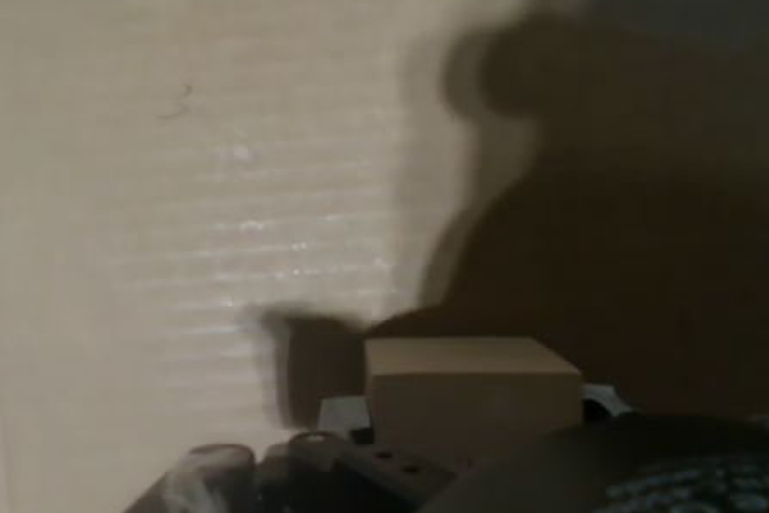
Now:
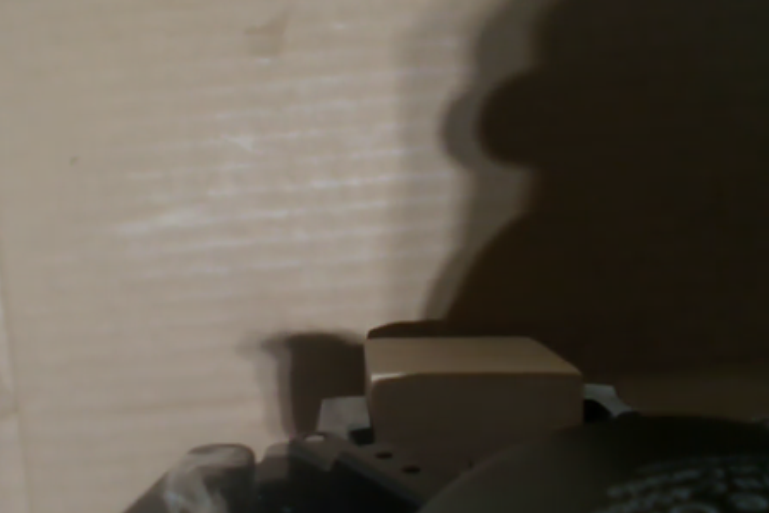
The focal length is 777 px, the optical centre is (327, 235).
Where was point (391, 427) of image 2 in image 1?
moved
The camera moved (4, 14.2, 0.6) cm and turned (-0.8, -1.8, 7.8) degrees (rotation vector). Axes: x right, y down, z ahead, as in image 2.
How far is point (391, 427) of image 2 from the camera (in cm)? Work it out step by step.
Match in image 1: it moved, so can't triangulate
Depth by eye ≈ 16.0 cm
